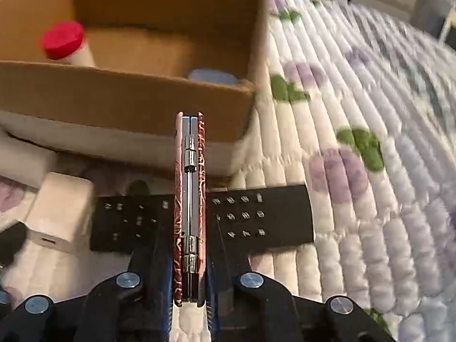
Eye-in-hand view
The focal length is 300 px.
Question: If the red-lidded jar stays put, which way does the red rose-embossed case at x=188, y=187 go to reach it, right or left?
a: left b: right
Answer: a: left

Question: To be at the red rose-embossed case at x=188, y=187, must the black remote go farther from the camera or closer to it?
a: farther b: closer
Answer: b: closer

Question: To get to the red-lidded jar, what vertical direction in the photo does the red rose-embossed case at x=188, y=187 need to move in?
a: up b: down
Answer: a: up

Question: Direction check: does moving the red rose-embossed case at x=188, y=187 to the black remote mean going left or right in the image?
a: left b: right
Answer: b: right

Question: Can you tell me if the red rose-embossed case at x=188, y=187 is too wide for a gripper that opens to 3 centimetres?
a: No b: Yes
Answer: a: No

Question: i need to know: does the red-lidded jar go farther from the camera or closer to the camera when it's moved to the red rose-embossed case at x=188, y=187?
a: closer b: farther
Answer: a: closer

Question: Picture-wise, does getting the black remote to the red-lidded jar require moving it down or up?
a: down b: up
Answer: b: up

